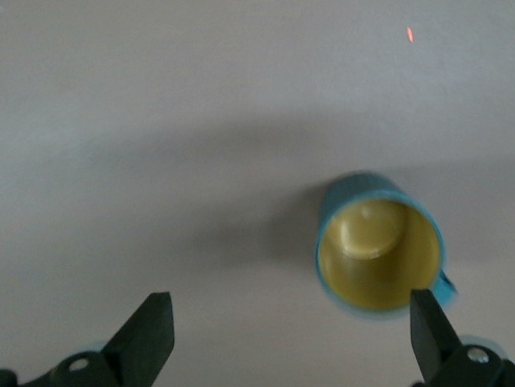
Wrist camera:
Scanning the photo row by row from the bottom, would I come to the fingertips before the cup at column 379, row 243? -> Yes.
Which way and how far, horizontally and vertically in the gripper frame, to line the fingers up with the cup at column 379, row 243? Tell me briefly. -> Shift 6.4 cm to the right and 3.8 cm down.
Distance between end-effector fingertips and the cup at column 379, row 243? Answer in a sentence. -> From the end effector fingertips to the cup at column 379, row 243 it is 18.6 cm.
